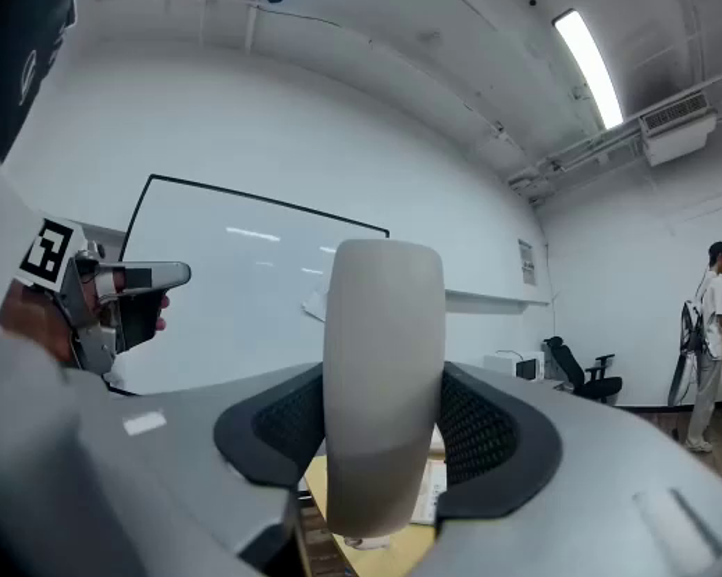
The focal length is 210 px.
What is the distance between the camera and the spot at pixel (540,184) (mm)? Roughly 2109 mm
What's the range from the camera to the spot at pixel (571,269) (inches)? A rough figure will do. Roughly 81 in
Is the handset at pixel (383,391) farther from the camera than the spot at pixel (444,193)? No
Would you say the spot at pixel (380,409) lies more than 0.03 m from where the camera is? Yes
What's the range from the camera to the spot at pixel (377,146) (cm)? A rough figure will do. Roughly 140 cm
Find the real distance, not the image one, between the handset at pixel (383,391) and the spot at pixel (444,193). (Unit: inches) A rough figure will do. Roughly 75 in
